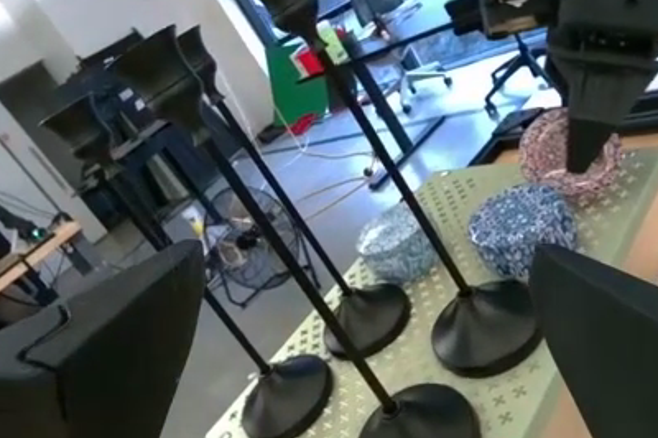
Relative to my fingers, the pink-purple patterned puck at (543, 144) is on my right.
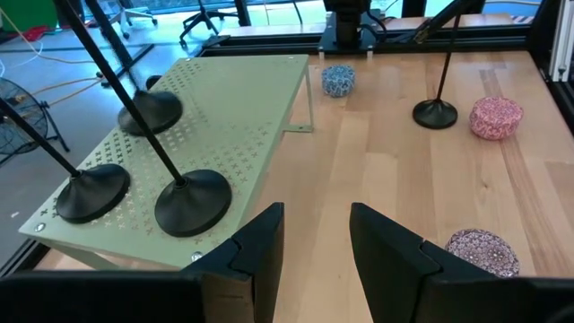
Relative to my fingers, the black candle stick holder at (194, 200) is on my left.
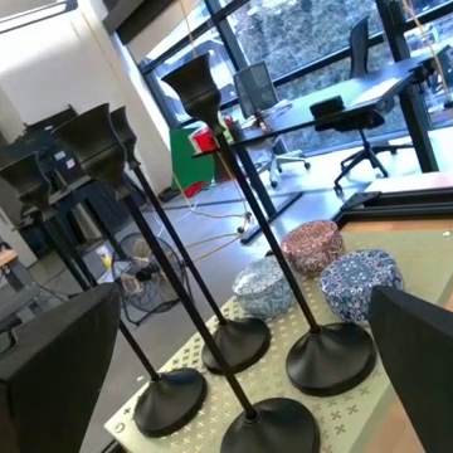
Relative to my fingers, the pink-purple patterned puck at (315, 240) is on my right.
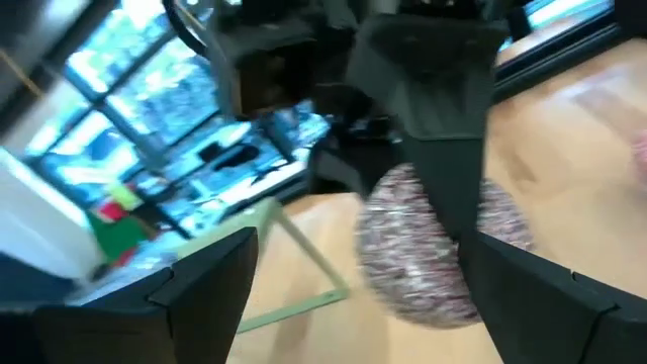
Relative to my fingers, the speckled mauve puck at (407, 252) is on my right.
